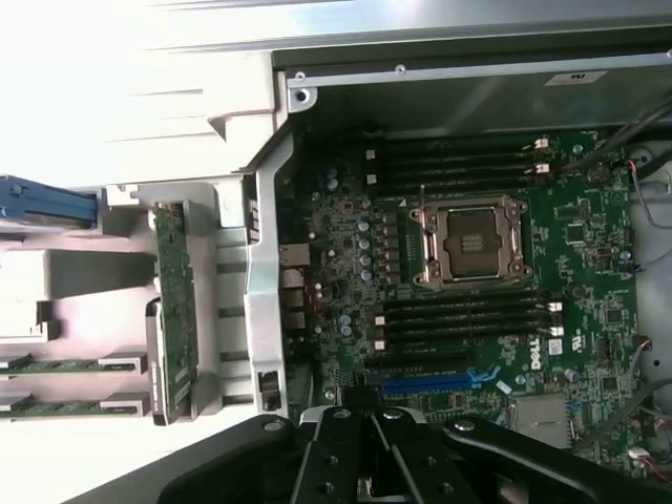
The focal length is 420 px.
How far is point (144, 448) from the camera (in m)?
0.37
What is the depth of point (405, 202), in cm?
35.4
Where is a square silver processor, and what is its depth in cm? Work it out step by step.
Position in the image: (473, 242)
Edges: (423, 247), (521, 239)
Span in pixels = sqrt((521 - 423)^2 + (247 - 239)^2) = 98 px
Actual span ≈ 8.5 cm
Depth = focal length * actual span / span in pixels = 420 * 8.5 / 98 = 36.4 cm
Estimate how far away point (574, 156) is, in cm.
35.6
